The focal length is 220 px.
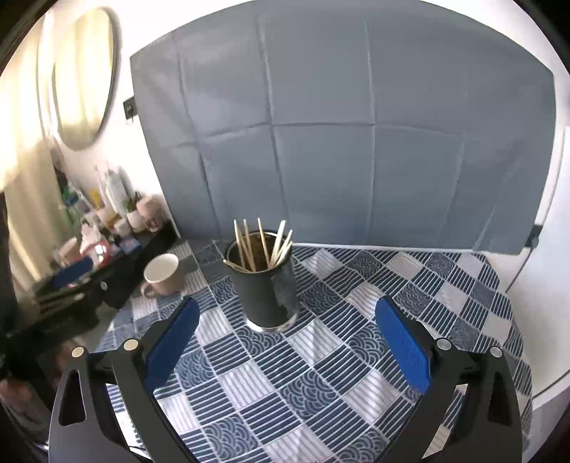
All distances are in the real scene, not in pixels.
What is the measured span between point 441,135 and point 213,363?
0.637 metres

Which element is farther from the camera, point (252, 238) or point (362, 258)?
point (362, 258)

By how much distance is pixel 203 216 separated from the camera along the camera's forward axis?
612 millimetres

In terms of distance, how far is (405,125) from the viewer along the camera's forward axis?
346mm

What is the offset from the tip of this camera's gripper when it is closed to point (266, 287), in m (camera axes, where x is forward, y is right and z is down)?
(0.193, -0.028, 0.039)

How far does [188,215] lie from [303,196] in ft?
1.179

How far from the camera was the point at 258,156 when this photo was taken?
46.4cm

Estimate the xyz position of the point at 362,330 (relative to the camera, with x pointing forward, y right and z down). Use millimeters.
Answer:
(373, 149, 177)

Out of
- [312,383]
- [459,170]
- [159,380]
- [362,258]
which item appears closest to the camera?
[159,380]

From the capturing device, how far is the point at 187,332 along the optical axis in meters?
0.096

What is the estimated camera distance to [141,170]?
0.562m

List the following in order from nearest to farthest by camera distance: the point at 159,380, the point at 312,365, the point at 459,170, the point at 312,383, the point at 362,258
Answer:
1. the point at 159,380
2. the point at 312,383
3. the point at 312,365
4. the point at 459,170
5. the point at 362,258

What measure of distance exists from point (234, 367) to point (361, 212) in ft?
1.400

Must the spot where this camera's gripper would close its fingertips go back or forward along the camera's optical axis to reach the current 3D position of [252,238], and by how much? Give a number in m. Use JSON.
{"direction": "forward", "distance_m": 0.255}

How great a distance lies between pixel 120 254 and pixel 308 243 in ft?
1.834

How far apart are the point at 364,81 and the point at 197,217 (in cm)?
56.1

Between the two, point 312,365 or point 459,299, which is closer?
point 312,365

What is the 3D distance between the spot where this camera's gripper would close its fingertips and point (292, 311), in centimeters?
28.3

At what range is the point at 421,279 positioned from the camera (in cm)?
44.5

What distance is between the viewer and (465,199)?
0.392m

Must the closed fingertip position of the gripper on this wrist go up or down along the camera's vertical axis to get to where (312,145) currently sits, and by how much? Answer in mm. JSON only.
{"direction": "up", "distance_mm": 225}

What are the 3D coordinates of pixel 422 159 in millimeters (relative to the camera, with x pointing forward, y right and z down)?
(375, 291, -165)

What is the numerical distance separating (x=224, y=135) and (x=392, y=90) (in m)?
0.372

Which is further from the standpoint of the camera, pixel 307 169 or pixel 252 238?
pixel 307 169

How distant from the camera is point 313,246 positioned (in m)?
0.586

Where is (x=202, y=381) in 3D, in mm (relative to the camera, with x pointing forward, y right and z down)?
(313, -148, 261)

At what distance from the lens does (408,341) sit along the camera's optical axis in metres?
0.073
